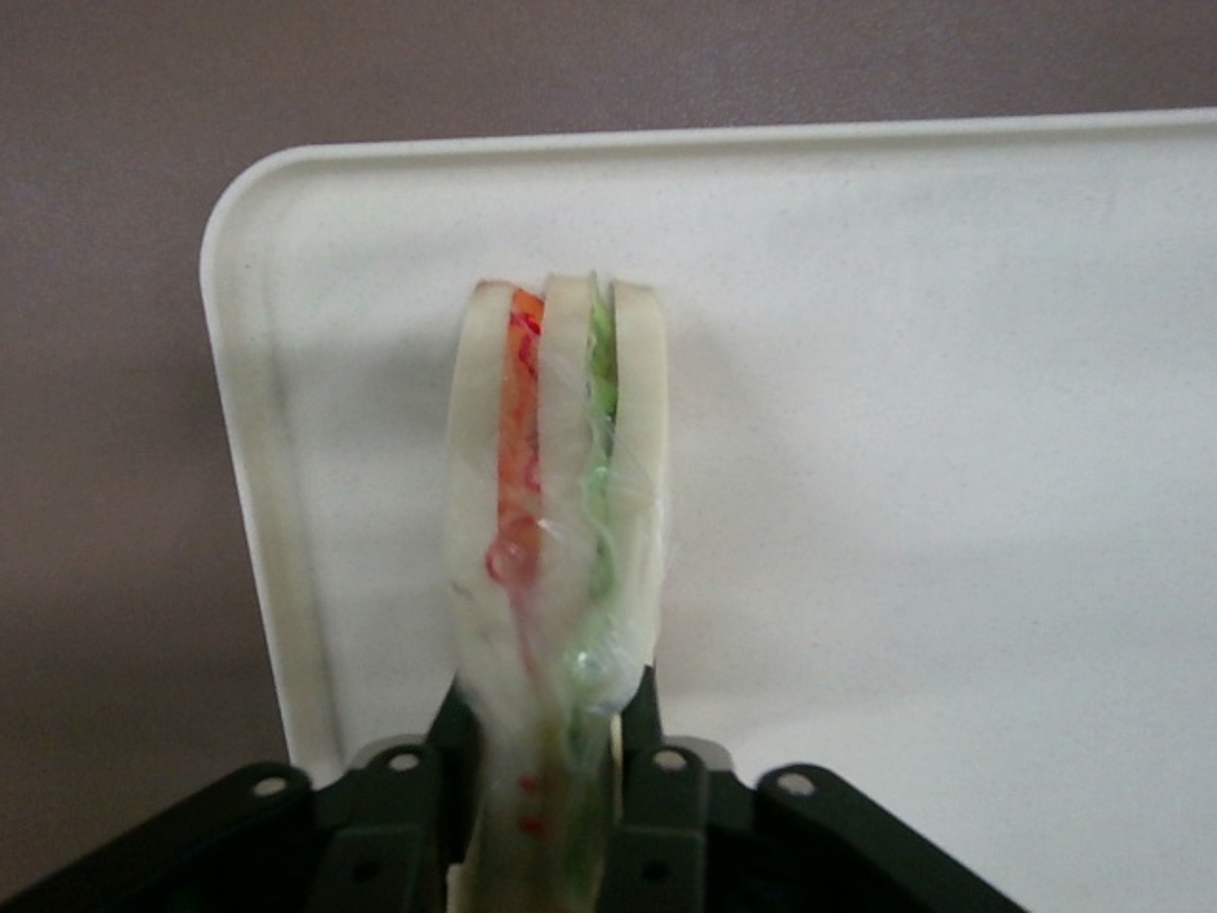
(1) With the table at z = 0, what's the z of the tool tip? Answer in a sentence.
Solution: I'd estimate 5.9cm.
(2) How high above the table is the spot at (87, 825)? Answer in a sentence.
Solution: Its height is 0.0cm.
